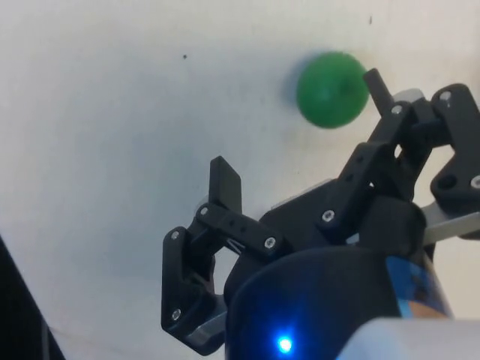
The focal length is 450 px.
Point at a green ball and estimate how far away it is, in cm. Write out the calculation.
Location: (332, 91)
Opposite edges: (332, 52), (332, 127)
Span in the image = 127 - 52 = 75 px
True span: about 4.4 cm
Distance = focal length * true span / span in the image = 450 * 4.4 / 75 = 26.4 cm
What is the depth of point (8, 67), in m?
0.302
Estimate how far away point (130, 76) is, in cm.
30.1
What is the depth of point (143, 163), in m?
0.347
